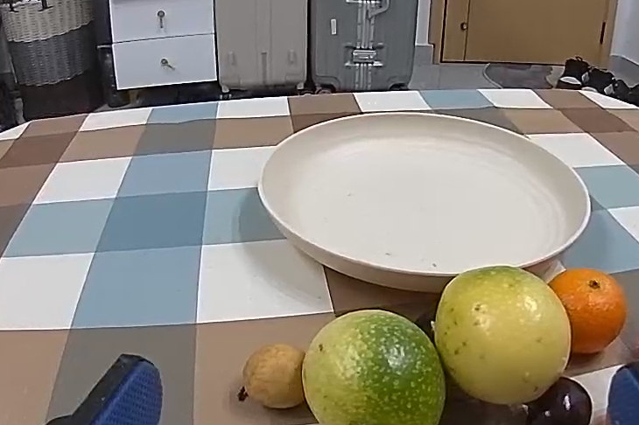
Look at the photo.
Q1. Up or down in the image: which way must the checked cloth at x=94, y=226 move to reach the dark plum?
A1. Down.

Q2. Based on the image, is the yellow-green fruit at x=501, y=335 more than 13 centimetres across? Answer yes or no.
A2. No.

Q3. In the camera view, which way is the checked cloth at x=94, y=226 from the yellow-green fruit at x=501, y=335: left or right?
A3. Left.

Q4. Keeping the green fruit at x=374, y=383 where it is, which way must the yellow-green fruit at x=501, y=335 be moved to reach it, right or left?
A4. Left.

